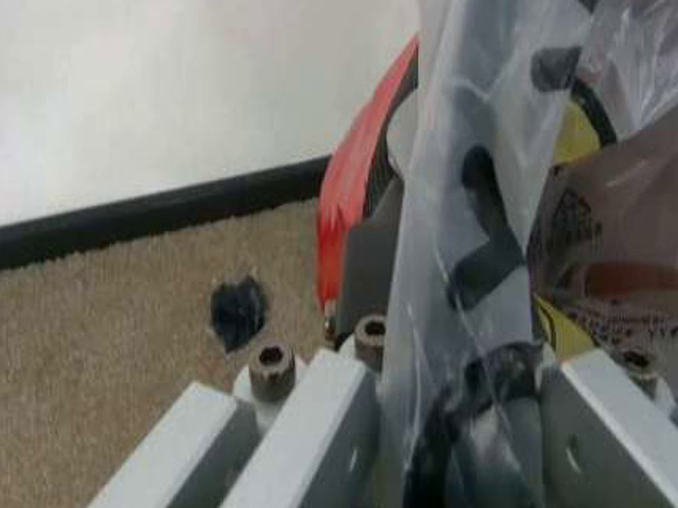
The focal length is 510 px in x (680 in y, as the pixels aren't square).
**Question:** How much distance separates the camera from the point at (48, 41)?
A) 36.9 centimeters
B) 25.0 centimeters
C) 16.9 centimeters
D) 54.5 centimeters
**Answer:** A

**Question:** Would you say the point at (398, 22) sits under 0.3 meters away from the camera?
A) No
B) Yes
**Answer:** A

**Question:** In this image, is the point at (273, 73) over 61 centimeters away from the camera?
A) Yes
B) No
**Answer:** B

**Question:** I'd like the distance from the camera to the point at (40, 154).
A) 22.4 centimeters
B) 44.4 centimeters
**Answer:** B

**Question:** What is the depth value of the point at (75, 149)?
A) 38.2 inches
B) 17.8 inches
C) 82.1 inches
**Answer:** B

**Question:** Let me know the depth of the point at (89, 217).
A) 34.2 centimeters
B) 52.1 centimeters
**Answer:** B

